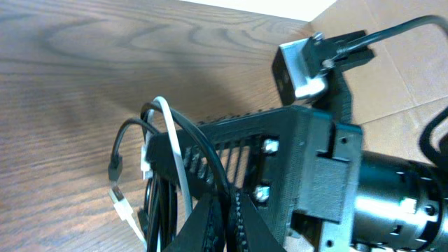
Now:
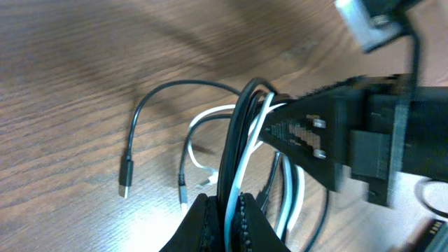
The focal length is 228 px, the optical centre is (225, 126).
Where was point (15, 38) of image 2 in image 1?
[7, 100]
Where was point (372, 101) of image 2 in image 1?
moved
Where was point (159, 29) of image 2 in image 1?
[138, 105]
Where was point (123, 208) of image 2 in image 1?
out of view
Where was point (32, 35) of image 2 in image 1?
[23, 99]
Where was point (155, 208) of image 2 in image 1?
out of view
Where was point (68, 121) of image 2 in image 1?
[37, 178]
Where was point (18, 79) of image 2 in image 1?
out of view
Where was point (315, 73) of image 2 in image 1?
hidden
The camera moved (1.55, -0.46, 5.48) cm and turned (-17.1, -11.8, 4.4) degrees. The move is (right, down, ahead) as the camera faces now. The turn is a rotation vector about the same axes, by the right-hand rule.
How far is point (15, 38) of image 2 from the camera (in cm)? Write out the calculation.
In image 1: (7, 100)
Lens distortion: small
Corrected for the turn = (7, 100) rotated by (17.1, 11.8, -4.4) degrees = (69, 51)
Disparity in x = 69 - 15 = 54 px
Pixels from centre = 69 - 225 = -156 px
Depth = (focal length × move right - pixels from centre × move ahead) / disparity = (228 × 1.55 - (-156) × 5.48) / 54 = (353.4 - (-854.88)) / 54 = 1208.28 / 54 = 22.4 cm
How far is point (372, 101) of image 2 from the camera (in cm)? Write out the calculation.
In image 1: it moved, so can't triangulate
Depth ≈ 11.9 cm
